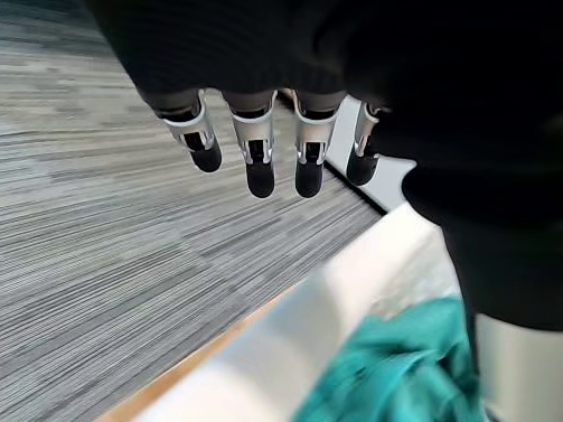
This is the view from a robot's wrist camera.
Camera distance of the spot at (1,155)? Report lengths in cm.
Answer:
Roughly 70.5 cm.
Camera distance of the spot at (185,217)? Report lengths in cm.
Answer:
Roughly 79.5 cm.
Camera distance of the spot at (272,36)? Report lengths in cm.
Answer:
Roughly 6.2 cm.
